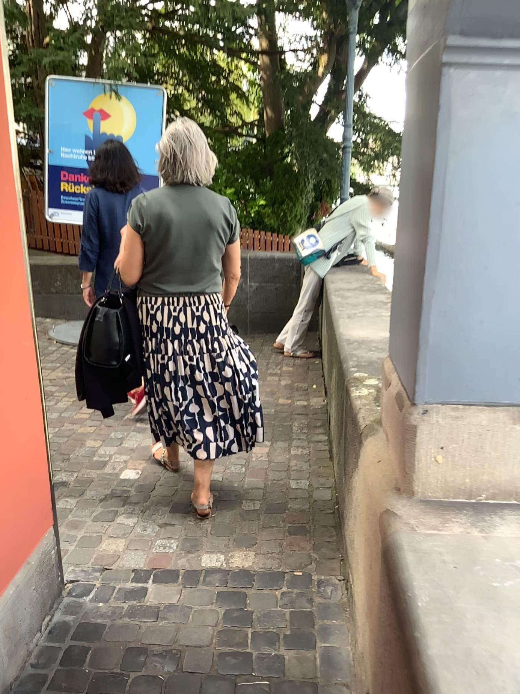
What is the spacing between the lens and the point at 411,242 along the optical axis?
1530mm

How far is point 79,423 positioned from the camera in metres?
3.65

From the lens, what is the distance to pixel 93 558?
2.31 metres

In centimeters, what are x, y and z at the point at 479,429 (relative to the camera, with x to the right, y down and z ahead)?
(48, 18, 132)

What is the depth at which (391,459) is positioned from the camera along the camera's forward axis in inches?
57.4

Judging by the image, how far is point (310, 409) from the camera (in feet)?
13.1

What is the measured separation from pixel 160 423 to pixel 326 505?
32.9 inches

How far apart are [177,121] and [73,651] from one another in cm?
193

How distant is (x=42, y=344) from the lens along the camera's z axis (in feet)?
16.1

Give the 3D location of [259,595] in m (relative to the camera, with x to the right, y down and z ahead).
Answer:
(0.00, 0.87, 2.12)

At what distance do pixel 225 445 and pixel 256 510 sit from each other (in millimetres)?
345

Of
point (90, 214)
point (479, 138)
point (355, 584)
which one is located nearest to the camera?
point (479, 138)

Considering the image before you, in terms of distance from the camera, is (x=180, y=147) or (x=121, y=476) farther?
(x=121, y=476)

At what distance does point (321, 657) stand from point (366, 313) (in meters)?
2.00

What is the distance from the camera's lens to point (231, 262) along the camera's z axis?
105 inches

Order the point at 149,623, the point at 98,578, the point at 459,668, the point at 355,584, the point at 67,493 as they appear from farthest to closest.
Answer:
the point at 67,493 → the point at 98,578 → the point at 149,623 → the point at 355,584 → the point at 459,668

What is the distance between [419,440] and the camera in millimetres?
1376

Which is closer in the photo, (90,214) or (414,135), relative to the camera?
(414,135)

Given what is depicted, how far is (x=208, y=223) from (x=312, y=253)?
2.52 metres

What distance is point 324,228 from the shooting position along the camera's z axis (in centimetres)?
489

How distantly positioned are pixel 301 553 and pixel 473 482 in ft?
3.74

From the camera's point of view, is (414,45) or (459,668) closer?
(459,668)

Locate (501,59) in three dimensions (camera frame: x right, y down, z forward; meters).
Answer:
(0.46, -0.54, 1.13)
